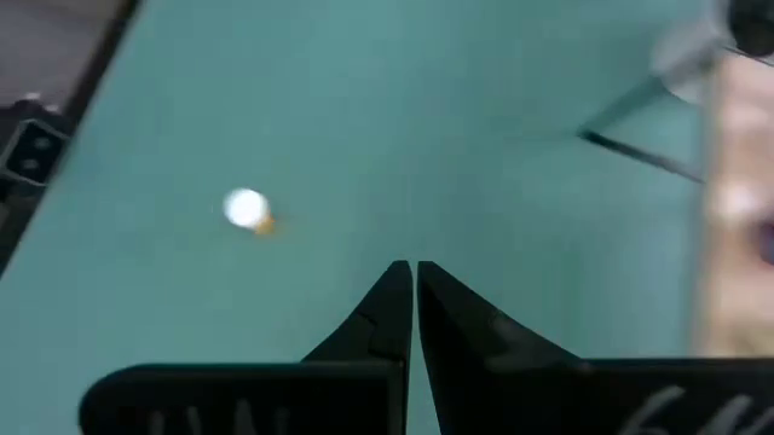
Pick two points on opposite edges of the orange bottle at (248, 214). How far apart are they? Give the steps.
Real span ≈ 2.7 cm
Edges: (243, 227), (257, 192)
Span in the image = √((257 - 243)² + (227 - 192)²) = 38 px
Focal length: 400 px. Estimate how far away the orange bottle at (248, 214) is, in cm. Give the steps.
Depth = focal length × real span / span in the image = 400 × 2.7 / 38 = 28.4 cm
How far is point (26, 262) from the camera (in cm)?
30.6
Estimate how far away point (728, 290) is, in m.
0.226
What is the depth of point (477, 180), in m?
0.375
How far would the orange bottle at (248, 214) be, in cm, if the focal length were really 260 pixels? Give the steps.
Depth = focal length × real span / span in the image = 260 × 2.7 / 38 = 18.5 cm
